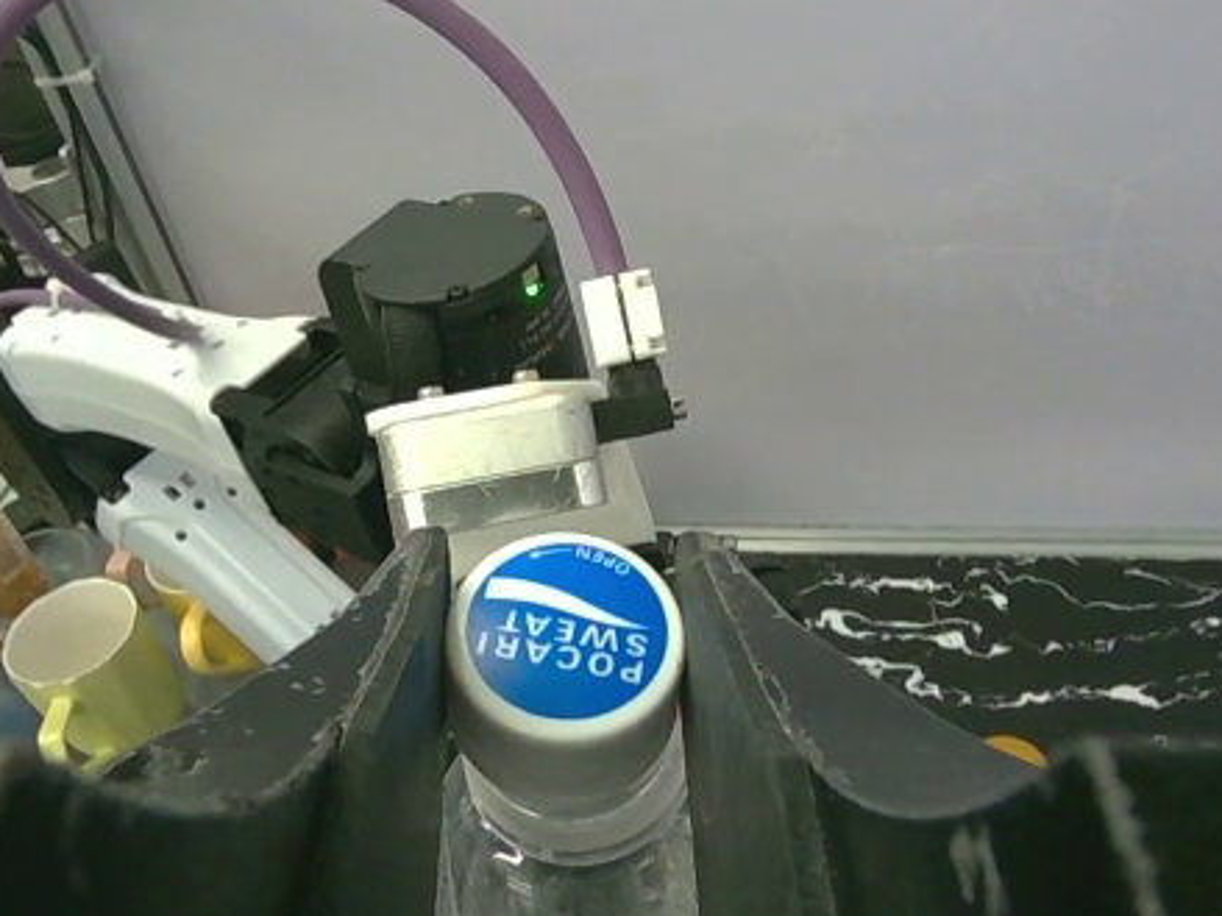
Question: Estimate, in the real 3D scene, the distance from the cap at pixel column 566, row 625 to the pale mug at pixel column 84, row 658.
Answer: about 644 mm

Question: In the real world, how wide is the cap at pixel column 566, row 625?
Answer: about 25 mm

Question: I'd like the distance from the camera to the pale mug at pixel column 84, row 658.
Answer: about 676 mm

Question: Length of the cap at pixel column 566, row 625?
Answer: about 41 mm

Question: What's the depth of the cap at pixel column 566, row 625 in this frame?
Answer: about 126 mm

